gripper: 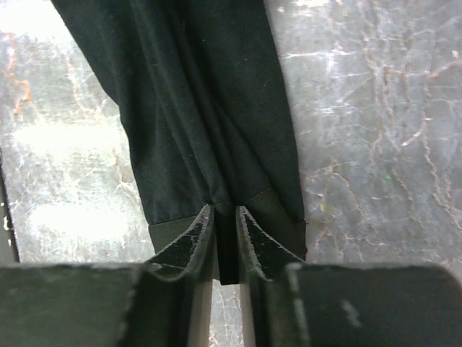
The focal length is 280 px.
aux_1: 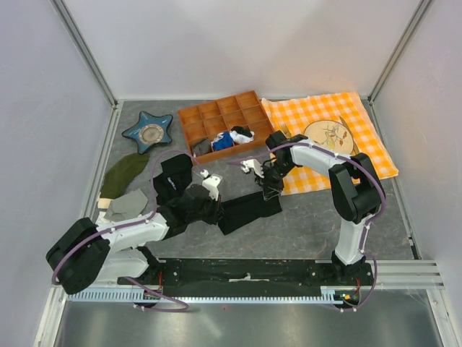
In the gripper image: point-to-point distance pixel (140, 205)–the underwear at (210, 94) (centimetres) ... 9.4
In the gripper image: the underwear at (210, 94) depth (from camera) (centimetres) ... 15.5
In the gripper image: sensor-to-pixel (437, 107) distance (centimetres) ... 13.4
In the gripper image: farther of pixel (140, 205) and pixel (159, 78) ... pixel (140, 205)
